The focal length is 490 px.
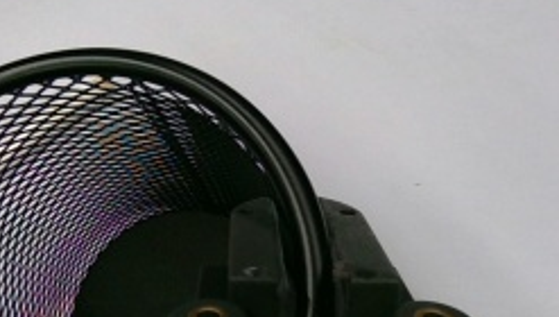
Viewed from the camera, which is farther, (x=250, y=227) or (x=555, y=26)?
(x=555, y=26)

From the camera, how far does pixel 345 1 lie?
1.009ft

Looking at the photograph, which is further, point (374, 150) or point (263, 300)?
point (374, 150)

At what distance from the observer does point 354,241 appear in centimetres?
9.1

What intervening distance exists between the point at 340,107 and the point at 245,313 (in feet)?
0.670

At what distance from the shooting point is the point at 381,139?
0.855 feet

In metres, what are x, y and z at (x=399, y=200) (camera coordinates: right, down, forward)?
(0.058, 0.021, 0.244)

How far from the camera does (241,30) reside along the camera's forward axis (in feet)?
0.975

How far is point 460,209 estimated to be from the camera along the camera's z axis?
0.242 metres

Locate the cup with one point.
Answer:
[46, 270]

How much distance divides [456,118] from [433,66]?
0.115 feet

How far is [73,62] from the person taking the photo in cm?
12.2

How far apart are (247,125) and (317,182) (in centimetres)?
14.8

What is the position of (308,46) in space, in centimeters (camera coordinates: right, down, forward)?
(1.6, -6.4, 29.1)

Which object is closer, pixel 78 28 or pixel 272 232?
pixel 272 232

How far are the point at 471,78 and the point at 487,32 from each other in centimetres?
3.5

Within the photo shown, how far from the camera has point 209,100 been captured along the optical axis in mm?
112

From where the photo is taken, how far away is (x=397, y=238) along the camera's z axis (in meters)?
0.234
